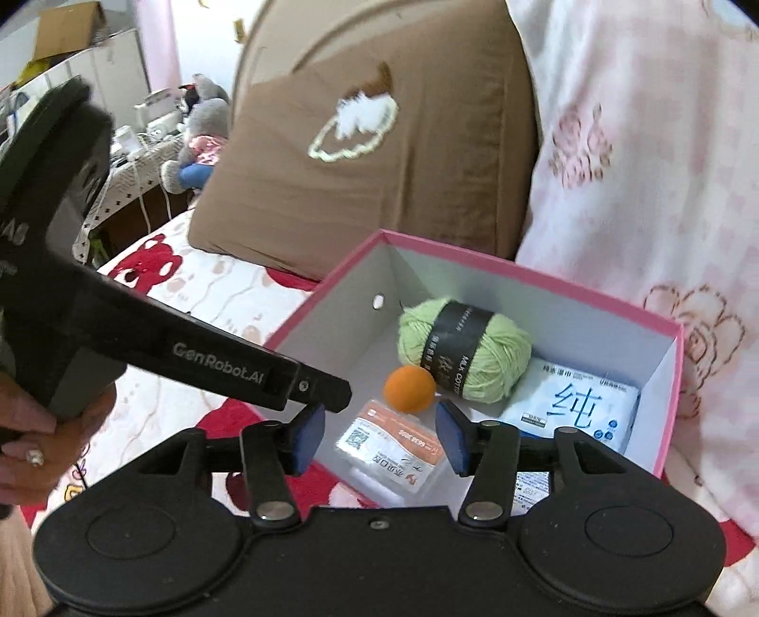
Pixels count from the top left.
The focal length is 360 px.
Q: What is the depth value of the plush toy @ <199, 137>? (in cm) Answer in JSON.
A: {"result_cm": 92.4}
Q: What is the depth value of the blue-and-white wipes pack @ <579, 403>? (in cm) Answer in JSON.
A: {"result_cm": 25.4}
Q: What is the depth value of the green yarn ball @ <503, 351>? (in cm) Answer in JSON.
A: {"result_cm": 26.5}
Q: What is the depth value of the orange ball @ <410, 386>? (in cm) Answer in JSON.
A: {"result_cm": 28.2}
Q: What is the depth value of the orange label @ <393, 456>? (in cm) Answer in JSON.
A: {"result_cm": 25.7}
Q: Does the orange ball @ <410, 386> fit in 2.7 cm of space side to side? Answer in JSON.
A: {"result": false}
